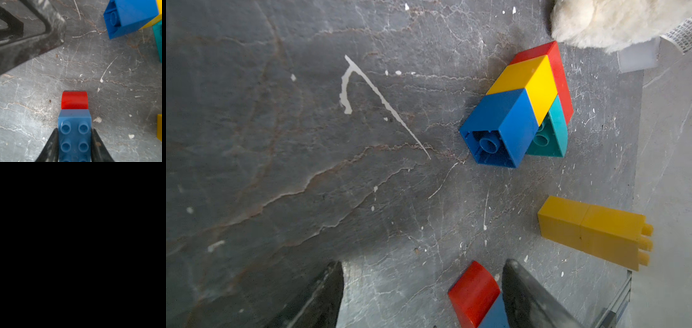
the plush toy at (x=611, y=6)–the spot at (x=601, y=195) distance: 0.301m
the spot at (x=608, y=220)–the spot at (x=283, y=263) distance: 0.244m
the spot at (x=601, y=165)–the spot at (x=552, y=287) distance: 0.223m
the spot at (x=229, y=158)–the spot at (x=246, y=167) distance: 0.005m
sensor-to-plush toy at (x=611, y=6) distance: 0.191m
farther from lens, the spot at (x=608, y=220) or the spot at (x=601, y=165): the spot at (x=601, y=165)
